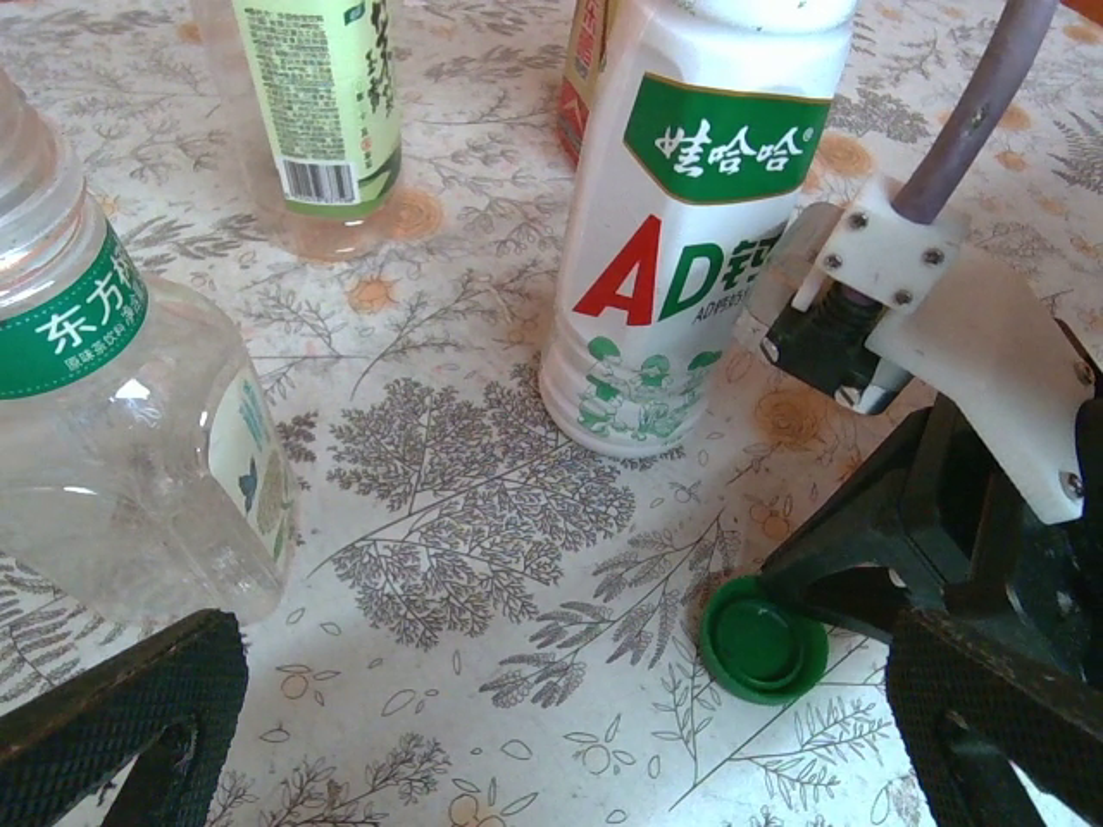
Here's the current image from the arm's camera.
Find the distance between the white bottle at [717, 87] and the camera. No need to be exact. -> Roughly 140 millimetres.
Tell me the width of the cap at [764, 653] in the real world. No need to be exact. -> Roughly 40 millimetres.
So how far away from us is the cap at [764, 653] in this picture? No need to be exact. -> Roughly 219 millimetres.
